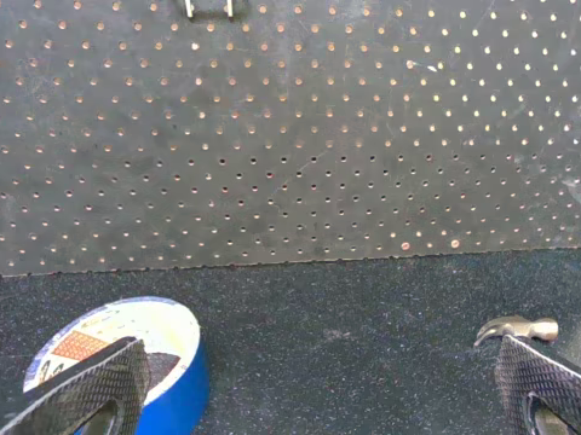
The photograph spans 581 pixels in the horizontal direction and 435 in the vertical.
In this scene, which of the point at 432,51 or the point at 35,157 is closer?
the point at 432,51

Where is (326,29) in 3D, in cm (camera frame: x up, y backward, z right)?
(14.2, -29.7, 2.7)

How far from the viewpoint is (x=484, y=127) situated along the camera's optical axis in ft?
1.093

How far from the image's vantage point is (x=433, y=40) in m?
0.302

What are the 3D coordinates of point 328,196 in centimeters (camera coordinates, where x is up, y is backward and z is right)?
(1.9, -35.9, 3.5)

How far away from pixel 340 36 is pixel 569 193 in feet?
0.882

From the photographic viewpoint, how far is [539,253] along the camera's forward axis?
1.279 ft

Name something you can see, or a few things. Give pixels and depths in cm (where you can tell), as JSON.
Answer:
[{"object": "hooks", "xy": [230, 9]}, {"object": "tape roll", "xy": [172, 330], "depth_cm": 27.9}]

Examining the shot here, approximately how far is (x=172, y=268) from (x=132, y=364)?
30.7 cm

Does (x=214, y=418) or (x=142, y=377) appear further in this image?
(x=214, y=418)

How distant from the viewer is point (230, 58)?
30.6cm

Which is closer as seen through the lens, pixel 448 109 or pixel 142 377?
pixel 142 377

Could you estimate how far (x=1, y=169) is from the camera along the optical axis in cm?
34.1

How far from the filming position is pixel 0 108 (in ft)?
1.048

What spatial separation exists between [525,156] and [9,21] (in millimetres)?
422

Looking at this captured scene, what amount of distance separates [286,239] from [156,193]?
122mm

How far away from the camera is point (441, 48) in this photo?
304 mm

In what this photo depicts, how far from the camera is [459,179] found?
35.4 cm
